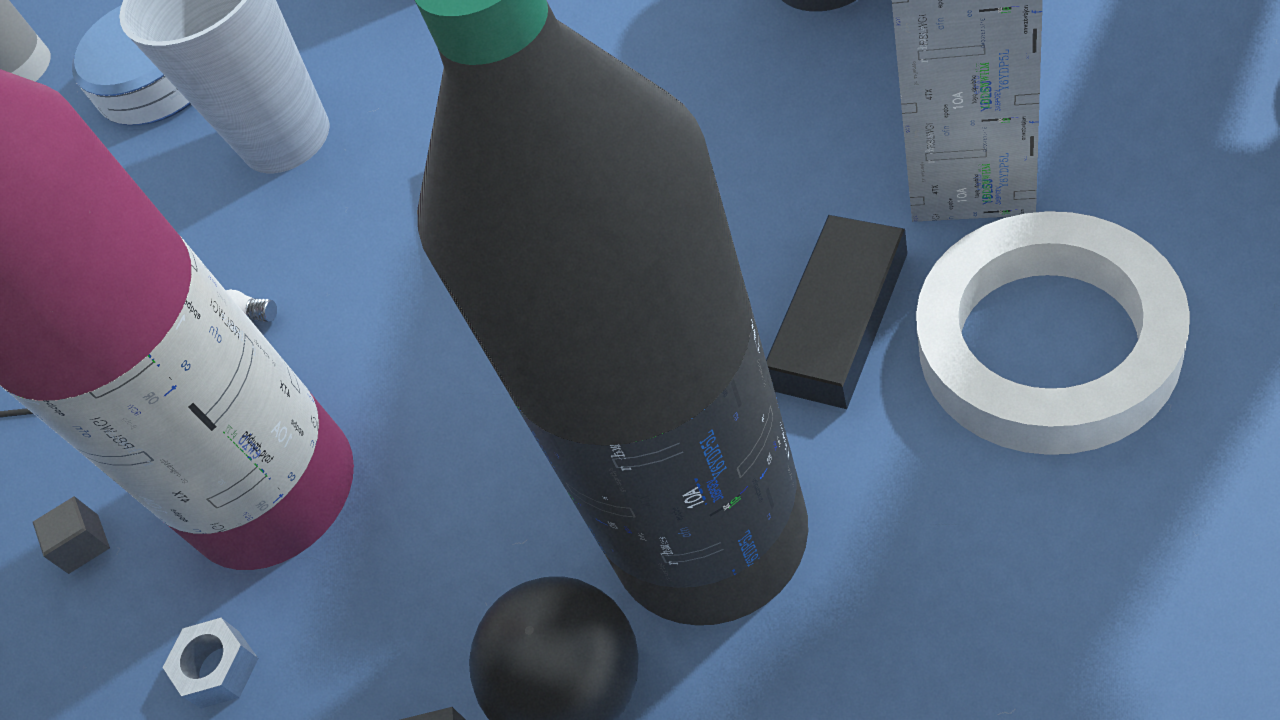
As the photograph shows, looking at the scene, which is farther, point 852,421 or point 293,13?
point 293,13

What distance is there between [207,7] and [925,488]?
0.475 meters

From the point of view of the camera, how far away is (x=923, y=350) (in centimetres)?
56.2

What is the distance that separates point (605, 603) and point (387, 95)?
1.284 feet

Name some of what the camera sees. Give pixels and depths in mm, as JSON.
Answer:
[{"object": "ball", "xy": [554, 654], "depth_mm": 481}]

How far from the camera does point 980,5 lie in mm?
514

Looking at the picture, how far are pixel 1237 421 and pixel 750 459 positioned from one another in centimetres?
22.3

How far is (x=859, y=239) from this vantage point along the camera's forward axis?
1.989 ft

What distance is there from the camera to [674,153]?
14.05 inches

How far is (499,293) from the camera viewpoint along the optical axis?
1.169 ft

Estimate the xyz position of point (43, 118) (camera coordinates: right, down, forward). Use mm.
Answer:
(-200, -81, 434)

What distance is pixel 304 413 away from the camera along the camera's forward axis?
0.583 meters

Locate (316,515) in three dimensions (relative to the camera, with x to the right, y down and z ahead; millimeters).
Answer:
(-150, 72, 601)

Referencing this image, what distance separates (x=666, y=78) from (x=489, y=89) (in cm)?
41.3

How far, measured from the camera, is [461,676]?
1.821 ft

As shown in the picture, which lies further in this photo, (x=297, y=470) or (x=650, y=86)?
(x=297, y=470)

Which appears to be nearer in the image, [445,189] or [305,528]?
[445,189]

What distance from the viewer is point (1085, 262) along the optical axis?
1.901 ft
